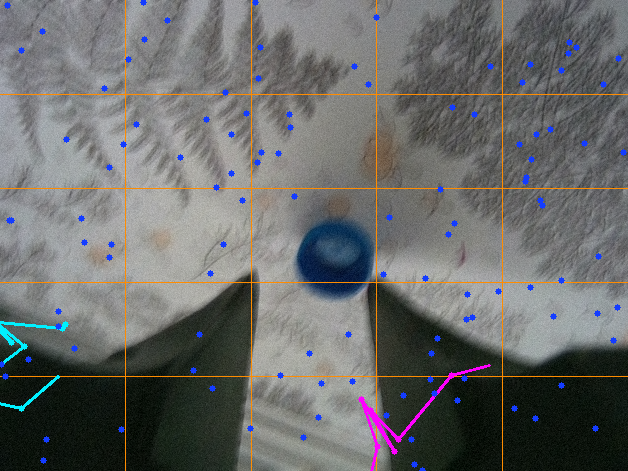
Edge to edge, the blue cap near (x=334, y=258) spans 1.2 inches.
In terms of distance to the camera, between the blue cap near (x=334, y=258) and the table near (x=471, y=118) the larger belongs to the blue cap.
